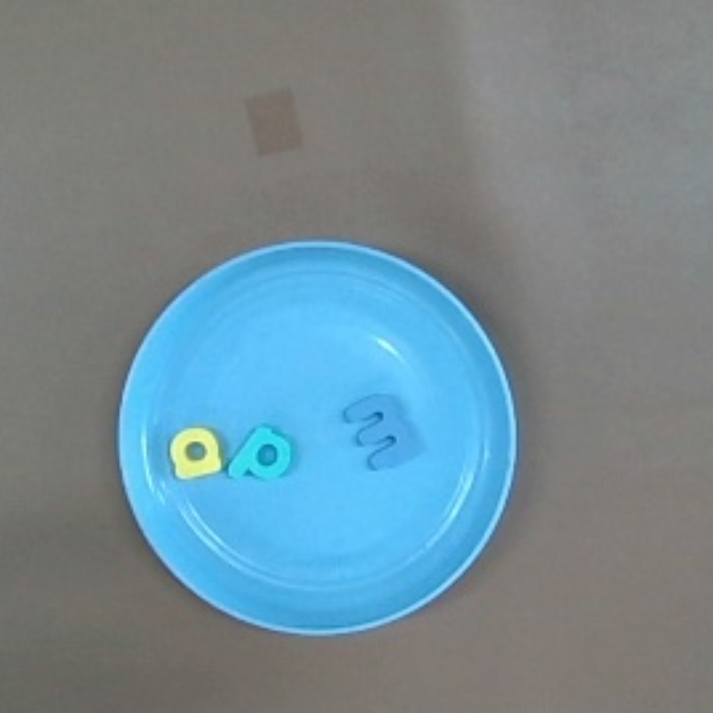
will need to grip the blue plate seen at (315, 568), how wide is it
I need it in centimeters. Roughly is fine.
20 centimeters
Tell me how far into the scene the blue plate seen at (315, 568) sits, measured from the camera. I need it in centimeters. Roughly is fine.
54 centimeters
